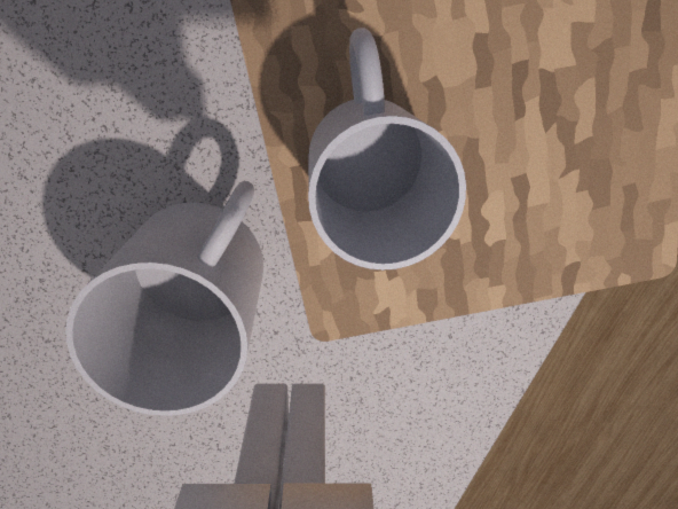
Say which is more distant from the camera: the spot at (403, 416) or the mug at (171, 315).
spot at (403, 416)
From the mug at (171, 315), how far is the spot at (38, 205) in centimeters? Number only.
10.6
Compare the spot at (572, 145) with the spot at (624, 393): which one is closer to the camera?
spot at (572, 145)
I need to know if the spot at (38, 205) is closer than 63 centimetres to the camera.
Yes
